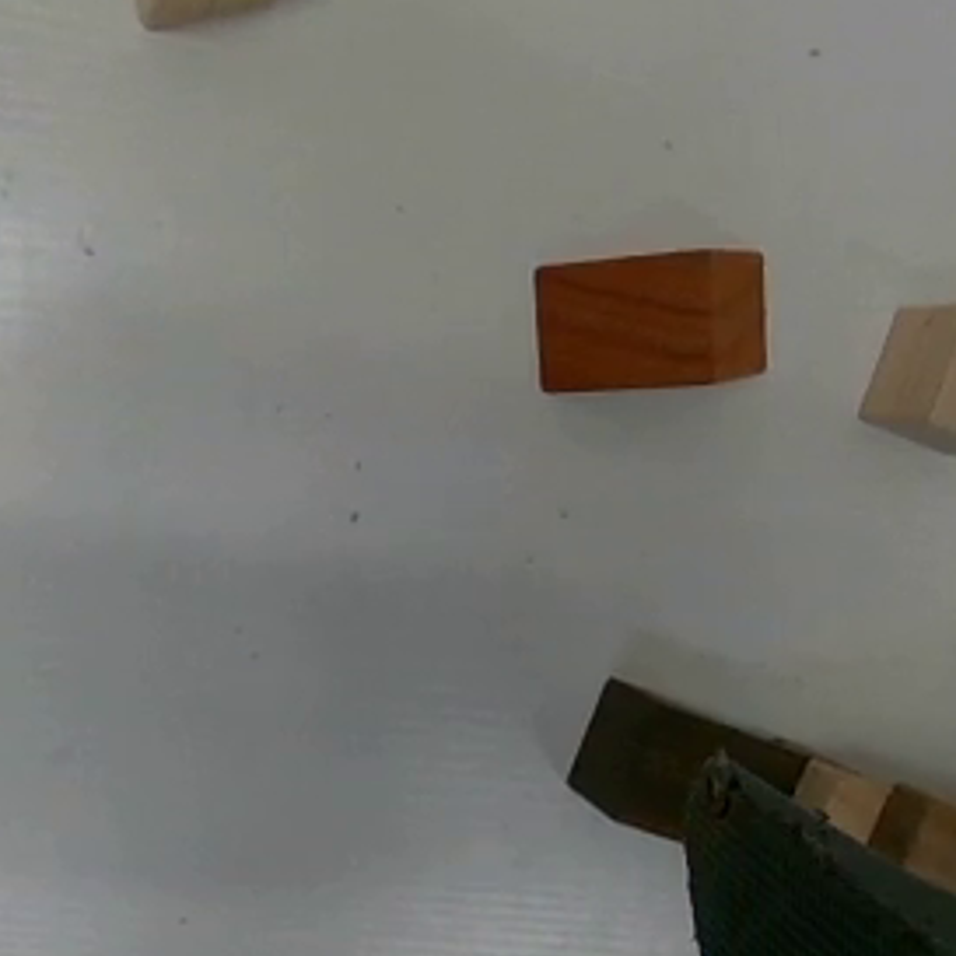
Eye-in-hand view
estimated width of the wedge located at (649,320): 29 mm
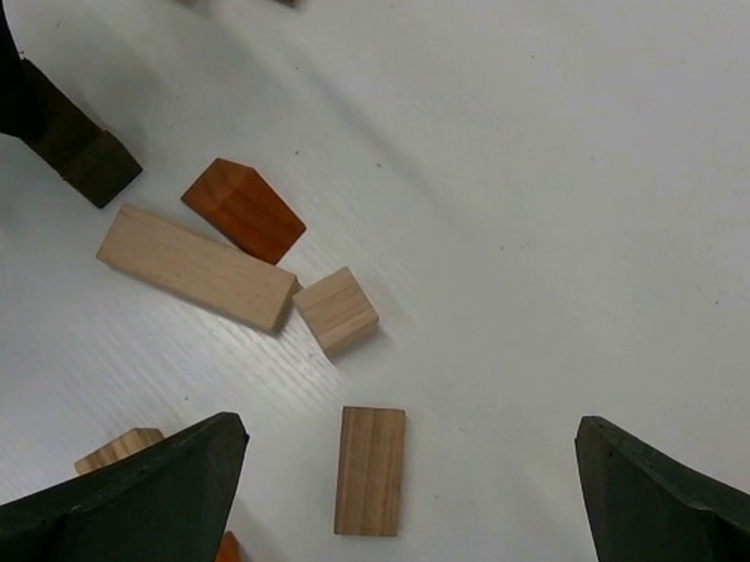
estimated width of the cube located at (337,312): 30 mm
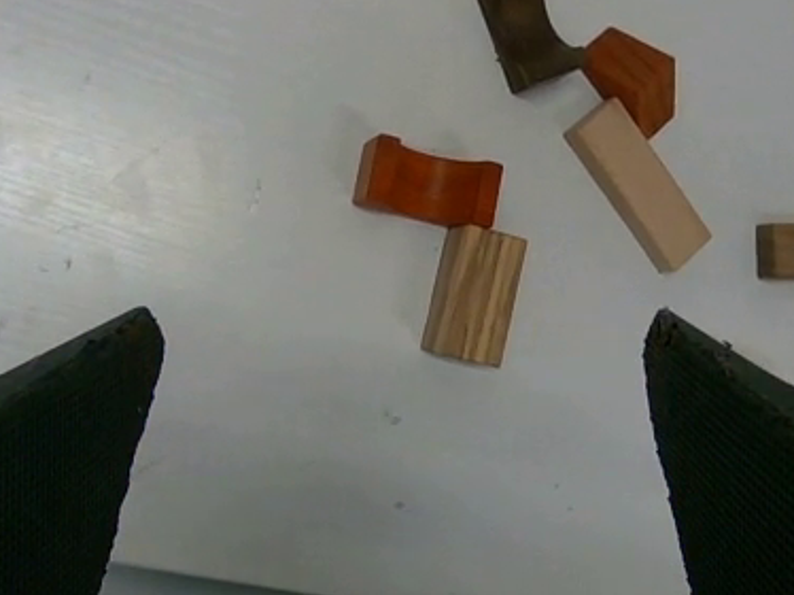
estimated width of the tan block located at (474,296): 38 mm
